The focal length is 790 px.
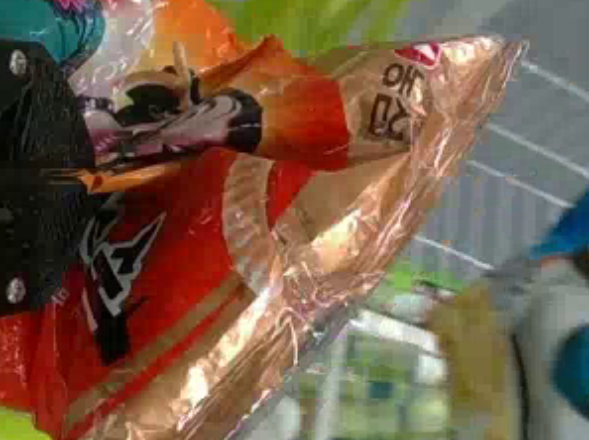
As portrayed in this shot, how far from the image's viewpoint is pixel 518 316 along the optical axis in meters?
0.469

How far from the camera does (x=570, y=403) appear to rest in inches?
16.83

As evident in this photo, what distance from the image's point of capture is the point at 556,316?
0.449m

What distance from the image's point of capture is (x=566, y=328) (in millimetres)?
442

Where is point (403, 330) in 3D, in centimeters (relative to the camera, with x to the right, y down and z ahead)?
(10.9, 10.9, 78.0)

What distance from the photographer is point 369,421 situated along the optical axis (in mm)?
730

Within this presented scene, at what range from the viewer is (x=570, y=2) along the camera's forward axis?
1889mm

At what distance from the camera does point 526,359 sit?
1.495 feet

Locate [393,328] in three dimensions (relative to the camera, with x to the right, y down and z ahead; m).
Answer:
(0.099, 0.106, 0.777)

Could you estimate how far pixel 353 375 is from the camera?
0.722m

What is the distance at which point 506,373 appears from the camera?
18.26 inches
